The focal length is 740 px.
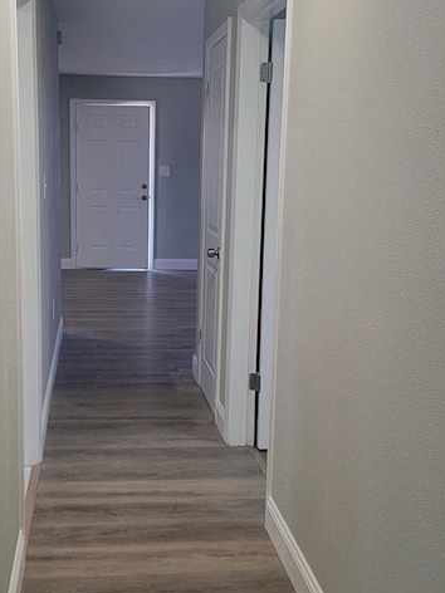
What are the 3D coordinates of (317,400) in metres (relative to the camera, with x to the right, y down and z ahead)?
(0.28, 0.31, 2.25)

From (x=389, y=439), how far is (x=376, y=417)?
0.27ft

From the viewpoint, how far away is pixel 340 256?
204 centimetres

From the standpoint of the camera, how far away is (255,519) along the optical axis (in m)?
2.95

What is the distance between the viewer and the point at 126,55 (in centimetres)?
683

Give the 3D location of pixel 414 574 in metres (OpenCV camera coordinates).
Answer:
(0.40, 0.58, 1.59)

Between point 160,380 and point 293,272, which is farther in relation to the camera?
point 160,380

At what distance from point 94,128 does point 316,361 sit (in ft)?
22.5

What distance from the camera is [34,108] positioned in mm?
3075

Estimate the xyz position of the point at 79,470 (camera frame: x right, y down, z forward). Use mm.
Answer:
(-639, 776, 3315)

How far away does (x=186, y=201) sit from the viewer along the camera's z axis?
8856mm

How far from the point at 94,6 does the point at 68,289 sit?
3.51m

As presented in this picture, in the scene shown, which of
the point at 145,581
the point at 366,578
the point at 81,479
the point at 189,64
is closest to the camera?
the point at 366,578

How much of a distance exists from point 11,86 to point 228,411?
2.06 metres

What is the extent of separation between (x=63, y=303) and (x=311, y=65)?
16.4 feet

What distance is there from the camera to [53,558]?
2584mm

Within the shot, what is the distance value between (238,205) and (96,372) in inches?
73.9

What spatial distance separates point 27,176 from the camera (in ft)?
10.3

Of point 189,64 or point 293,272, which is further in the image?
point 189,64

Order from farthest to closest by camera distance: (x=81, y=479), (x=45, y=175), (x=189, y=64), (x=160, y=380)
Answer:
(x=189, y=64) → (x=160, y=380) → (x=45, y=175) → (x=81, y=479)

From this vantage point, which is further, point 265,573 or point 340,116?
point 265,573

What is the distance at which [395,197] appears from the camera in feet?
5.51

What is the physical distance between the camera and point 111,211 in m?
8.71
